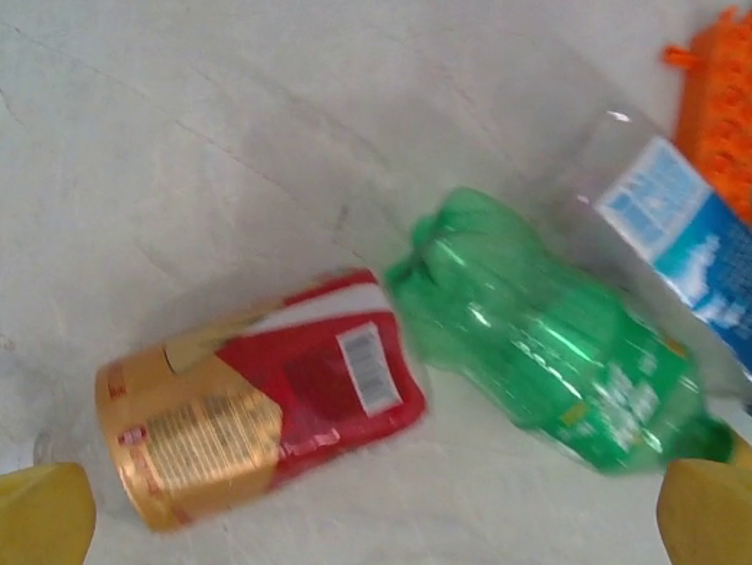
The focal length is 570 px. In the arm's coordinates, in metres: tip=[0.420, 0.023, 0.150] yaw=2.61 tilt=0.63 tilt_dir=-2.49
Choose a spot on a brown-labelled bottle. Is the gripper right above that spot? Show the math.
Brown-labelled bottle: at (263, 413)
Going straight down, the gripper lands at: (305, 432)
Gap right in the image ≈ -0.012 m
Gap up in the image ≈ 0.005 m
Image right, in the arm's axes = (cos(yaw), sin(yaw)) = (cos(2.61), sin(2.61)) = (-0.862, 0.507)
Image up, in the arm's axes = (-sin(yaw), cos(yaw)) = (-0.507, -0.862)
Move = gap right × image right + gap up × image up = -0.012 × (-0.862, 0.507) + 0.005 × (-0.507, -0.862) = (0.008, -0.010) m
Goal = tip + move = (0.420, 0.023) + (0.008, -0.010) = (0.428, 0.013) m
Distance to move = √(0.008² + (-0.010)²) = 0.013 m
Lined up (within 0.02 m)? 0.013 < 0.02, so yes
